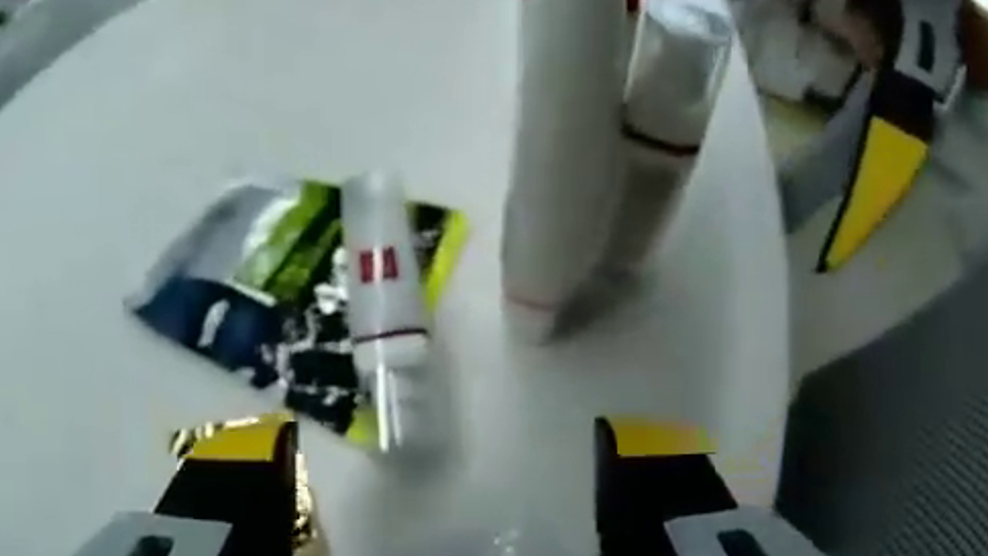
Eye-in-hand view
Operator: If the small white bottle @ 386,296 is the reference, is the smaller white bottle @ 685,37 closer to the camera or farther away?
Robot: closer
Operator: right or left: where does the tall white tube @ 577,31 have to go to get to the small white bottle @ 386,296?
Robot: left
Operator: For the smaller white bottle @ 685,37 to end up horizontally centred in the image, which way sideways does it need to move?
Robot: left
